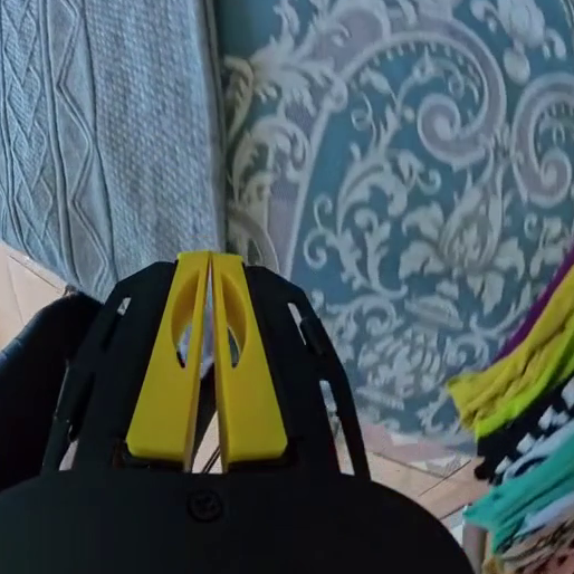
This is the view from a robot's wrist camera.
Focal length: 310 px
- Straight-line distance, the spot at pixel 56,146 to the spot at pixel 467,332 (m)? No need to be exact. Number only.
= 0.46
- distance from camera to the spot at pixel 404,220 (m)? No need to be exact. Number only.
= 0.23
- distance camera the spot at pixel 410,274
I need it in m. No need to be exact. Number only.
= 0.25
